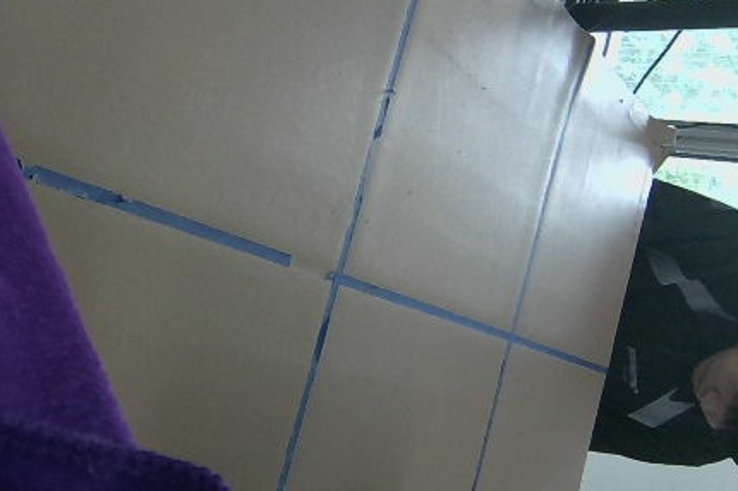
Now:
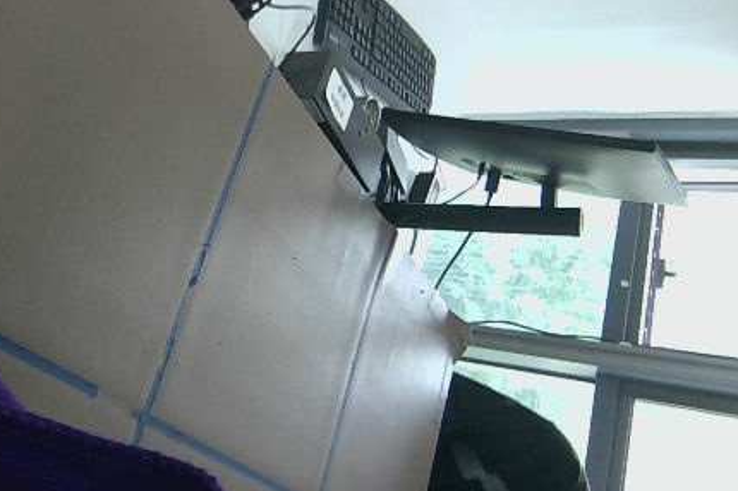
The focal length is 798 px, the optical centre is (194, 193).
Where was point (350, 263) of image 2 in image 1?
[544, 83]
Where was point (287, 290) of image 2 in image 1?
[476, 125]
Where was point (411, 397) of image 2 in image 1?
[608, 214]
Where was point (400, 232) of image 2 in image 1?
[597, 38]
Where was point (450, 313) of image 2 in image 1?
[651, 119]
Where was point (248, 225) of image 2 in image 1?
[432, 61]
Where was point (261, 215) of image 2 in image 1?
[446, 47]
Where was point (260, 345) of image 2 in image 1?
[449, 187]
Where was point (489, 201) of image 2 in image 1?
out of view
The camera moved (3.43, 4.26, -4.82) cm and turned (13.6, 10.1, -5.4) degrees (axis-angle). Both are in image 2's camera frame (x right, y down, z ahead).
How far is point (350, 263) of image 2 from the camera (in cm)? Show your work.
Match in image 1: (544, 83)
Lens distortion: small
Without the rotation = (544, 83) rotated by (-13.6, -10.1, 5.4) degrees = (386, 300)
Disparity in y = 300 - 263 = 37 px
Pixels from centre = 300 - 193 = 107 px
Depth = (focal length × move down - pixels from centre × move ahead) / disparity = (798 × 4.26 - 107 × (-4.82)) / 37 = (3399.48 - (-515.74)) / 37 = 3915.22 / 37 = 105.8 cm
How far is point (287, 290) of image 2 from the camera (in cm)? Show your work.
Match in image 1: (476, 125)
Lens distortion: small
Without the rotation = (476, 125) rotated by (-13.6, -10.1, 5.4) degrees = (324, 334)
Disparity in y = 334 - 290 = 44 px
Pixels from centre = 334 - 193 = 141 px
Depth = (focal length × move down - pixels from centre × move ahead) / disparity = (798 × 4.26 - 141 × (-4.82)) / 44 = (3399.48 - (-679.62)) / 44 = 4079.1 / 44 = 92.7 cm
